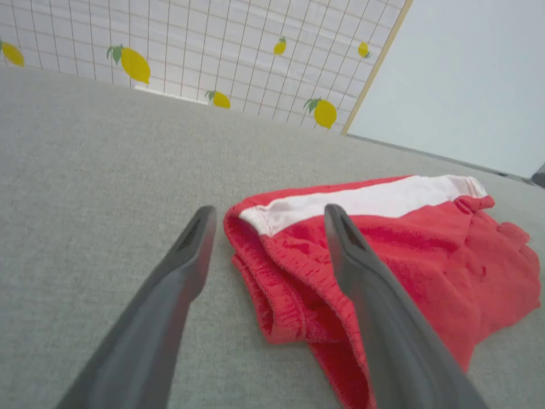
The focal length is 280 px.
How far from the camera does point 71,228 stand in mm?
169

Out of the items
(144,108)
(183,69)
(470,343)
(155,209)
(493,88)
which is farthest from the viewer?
(493,88)

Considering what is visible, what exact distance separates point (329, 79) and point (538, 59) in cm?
81.4

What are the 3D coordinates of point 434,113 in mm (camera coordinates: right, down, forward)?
(627, -356, 1088)

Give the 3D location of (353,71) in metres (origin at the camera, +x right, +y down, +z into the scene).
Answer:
(0.238, -0.394, 0.817)

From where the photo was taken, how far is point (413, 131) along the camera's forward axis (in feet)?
3.73

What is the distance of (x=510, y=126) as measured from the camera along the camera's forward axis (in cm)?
116.5

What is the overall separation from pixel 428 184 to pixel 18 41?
3.392 ft

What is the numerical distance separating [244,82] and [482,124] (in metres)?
1.00

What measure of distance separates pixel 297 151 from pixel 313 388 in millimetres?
235

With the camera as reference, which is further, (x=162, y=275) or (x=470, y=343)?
(x=470, y=343)

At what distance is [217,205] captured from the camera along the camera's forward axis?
0.715 feet

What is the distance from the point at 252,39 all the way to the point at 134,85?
0.37m

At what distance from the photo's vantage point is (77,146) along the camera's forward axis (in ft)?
0.73

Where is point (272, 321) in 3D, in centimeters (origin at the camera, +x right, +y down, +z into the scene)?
(0.0, 6.5, 15.7)

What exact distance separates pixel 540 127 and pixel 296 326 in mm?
1574

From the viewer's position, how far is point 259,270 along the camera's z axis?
16.7cm

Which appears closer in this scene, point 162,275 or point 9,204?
point 162,275

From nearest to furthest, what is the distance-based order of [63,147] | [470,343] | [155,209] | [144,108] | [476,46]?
1. [470,343]
2. [155,209]
3. [63,147]
4. [144,108]
5. [476,46]

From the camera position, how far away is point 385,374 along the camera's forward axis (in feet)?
0.21

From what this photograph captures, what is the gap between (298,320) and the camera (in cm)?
15.1

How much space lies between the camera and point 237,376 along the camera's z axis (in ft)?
0.47
